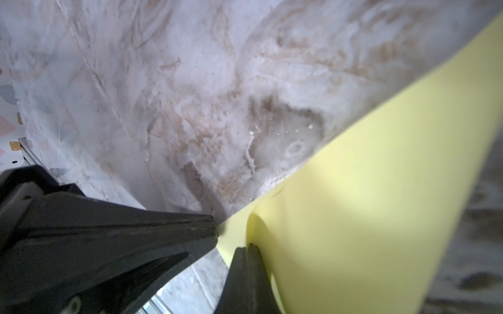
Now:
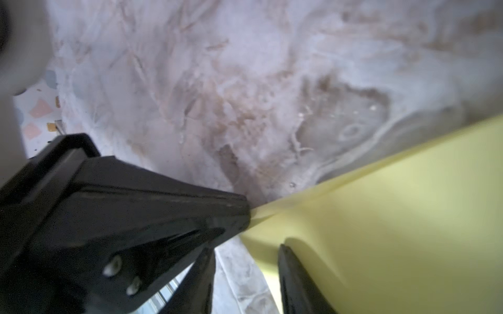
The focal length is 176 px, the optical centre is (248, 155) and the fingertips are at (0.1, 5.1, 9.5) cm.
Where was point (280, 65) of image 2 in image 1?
[229, 86]
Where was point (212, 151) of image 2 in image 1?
[177, 168]
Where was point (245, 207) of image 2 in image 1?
[210, 229]
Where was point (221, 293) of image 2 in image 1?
[199, 305]
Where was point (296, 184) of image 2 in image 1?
[254, 198]
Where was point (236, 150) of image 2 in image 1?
[198, 167]
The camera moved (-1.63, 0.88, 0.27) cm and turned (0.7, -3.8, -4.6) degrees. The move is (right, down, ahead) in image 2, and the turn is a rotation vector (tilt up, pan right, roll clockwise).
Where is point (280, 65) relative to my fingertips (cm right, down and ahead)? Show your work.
Match in image 1: (229, 86)
Lens distortion: small
With the camera's turn undone = (229, 86) rotated by (-0.7, 3.8, 4.6) degrees = (246, 88)
Parallax in x = 246 - 280 = -34 px
Pixels from centre = 246 - 248 = -2 px
Depth = (focal length * move right - pixels from centre * move ahead) / parallax = (176 * (-1.63) - (-2) * 0.27) / (-34) = (-286.88 - (-0.54)) / (-34) = -286.34 / (-34) = 8.4 cm
Right of the camera ≈ 1.5 cm
Down from the camera ≈ -4.0 cm
From the fingertips = (right, down, depth) - fingertips = (1.5, -4.0, 8.4) - (0.1, 5.1, 9.5) = (1.4, -9.1, -1.1) cm
If I closed now, would that point be between the fingertips? no
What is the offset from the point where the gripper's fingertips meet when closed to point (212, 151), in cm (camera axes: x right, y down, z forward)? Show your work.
Match in image 1: (177, 168)
Lens distortion: small
With the camera's turn undone = (177, 168) rotated by (-0.7, 3.8, 4.6) degrees = (189, 165)
Parallax in x = 189 - 212 = -23 px
Pixels from centre = 189 - 248 = -59 px
Depth = (focal length * move right - pixels from centre * move ahead) / parallax = (176 * (-1.63) - (-59) * 0.27) / (-23) = (-286.88 - (-15.93)) / (-23) = -270.95 / (-23) = 11.8 cm
Right of the camera = (x - centre x) * depth / focal length = (212 - 248) * 11.8 / 176 = -2.4 cm
Down from the camera = (y - centre y) * depth / focal length = (151 - 155) * 11.8 / 176 = -0.3 cm
From the fingertips = (right, down, depth) - fingertips = (-2.4, -0.3, 11.8) - (0.1, 5.1, 9.5) = (-2.5, -5.4, 2.3) cm
If I closed now, would that point be between the fingertips? no
